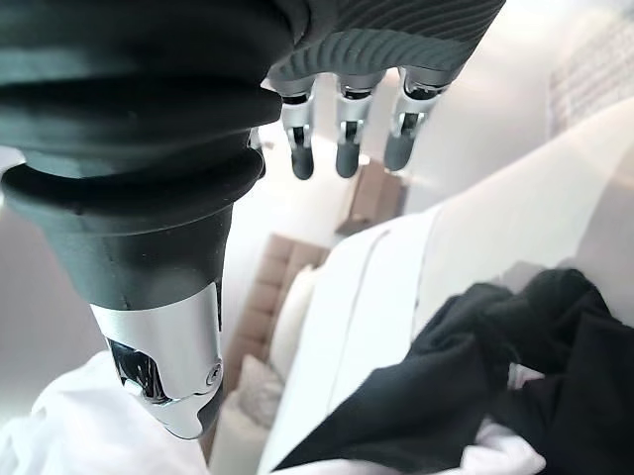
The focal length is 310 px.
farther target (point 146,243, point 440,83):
point 440,83
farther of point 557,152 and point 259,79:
point 557,152
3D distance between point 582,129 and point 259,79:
53.7 cm
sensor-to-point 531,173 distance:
47.2 cm
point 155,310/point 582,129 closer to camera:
point 155,310
